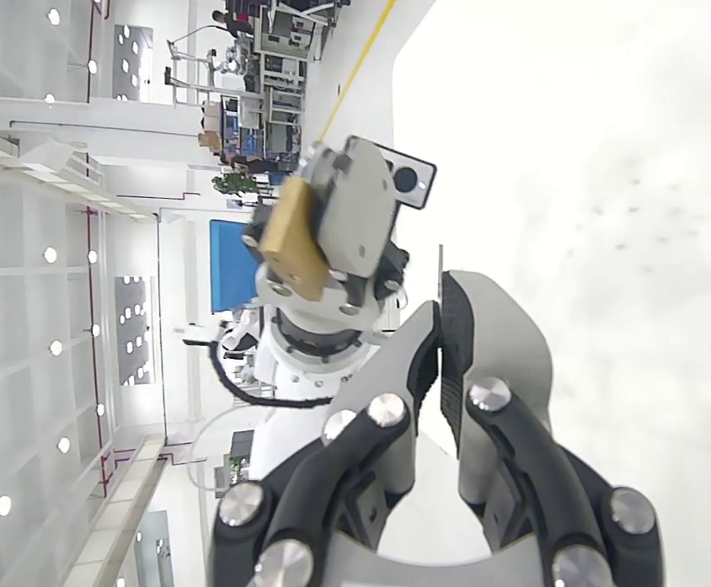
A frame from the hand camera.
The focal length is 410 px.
Estimate the distance between the camera and pixel <616, 310>. I need it in m. 0.25 meters
How far apart are pixel <514, 466> and pixel <189, 152> in real space, point to point in m? 6.20 meters
What's the camera's distance to pixel <514, 466> in m? 0.07 meters
What's the as-the-crow-flies distance from pixel <4, 550> to pixel <61, 258> in m? 3.62 meters
Tell me how far into the scene pixel <61, 258> sits, measured from the camera. I need it in m. 6.07 meters
Compare the depth of pixel <99, 84> and pixel <4, 550>; which is closer to the camera? Pixel <4, 550>
